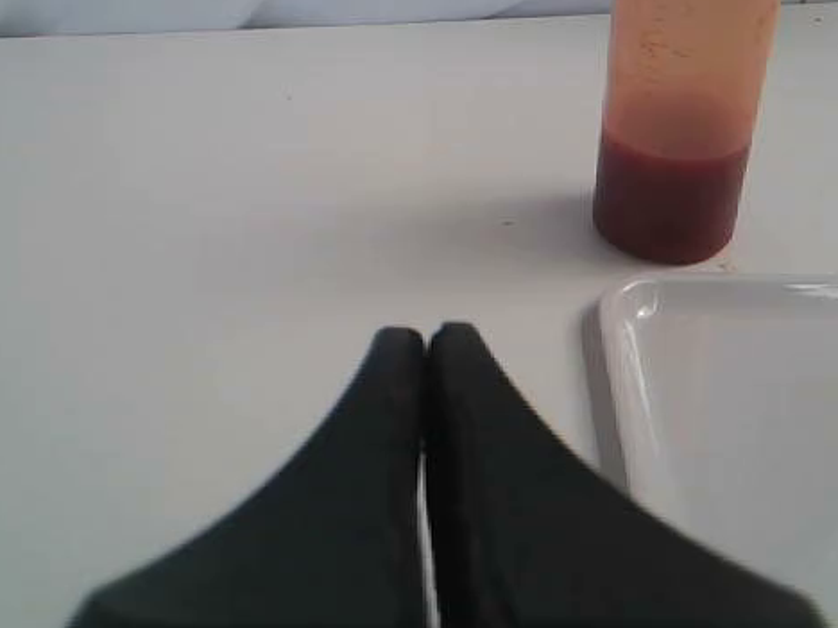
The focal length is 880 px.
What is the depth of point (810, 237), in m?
0.453
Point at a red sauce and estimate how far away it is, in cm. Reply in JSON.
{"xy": [666, 210], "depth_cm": 42.6}
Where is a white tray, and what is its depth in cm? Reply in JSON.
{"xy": [806, 421], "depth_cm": 35.3}
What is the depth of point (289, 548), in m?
0.069
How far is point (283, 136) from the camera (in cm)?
56.9
